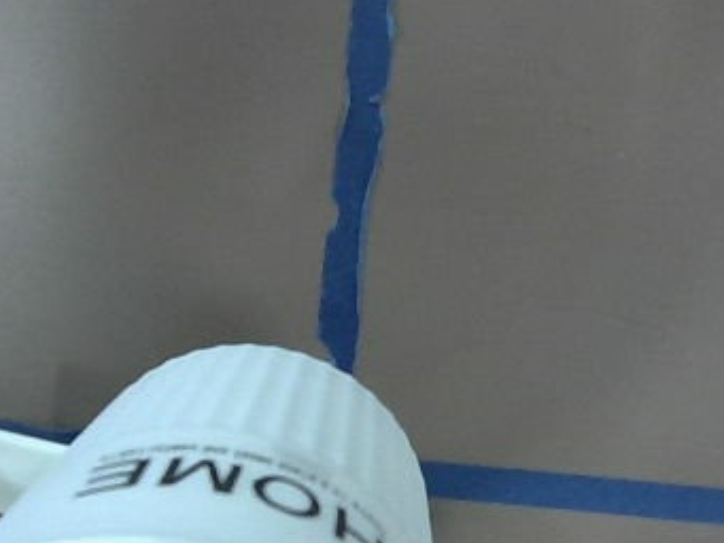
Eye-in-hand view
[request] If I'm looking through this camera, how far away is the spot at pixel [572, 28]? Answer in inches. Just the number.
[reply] 8.4
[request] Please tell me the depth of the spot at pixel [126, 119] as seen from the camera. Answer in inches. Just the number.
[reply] 8.5
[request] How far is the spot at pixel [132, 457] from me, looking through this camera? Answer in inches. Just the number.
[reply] 5.5
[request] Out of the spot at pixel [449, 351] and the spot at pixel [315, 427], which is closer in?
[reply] spot at pixel [315, 427]
